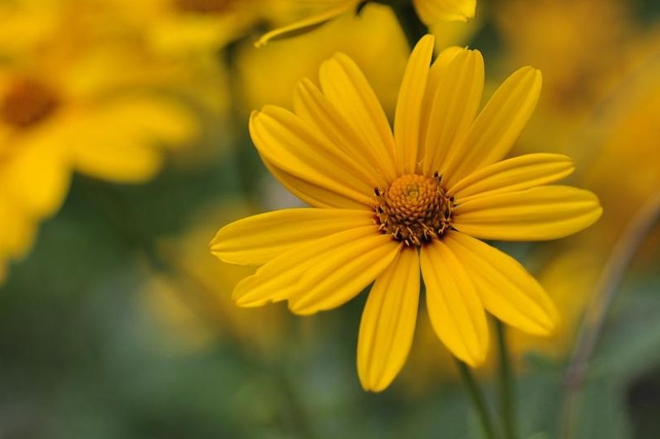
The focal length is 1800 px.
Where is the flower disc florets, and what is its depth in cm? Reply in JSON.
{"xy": [414, 209], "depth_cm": 27.5}
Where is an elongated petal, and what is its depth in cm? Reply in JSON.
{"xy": [281, 233], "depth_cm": 27.6}
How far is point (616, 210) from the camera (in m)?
0.412
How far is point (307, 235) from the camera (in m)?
0.278
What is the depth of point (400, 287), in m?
0.275
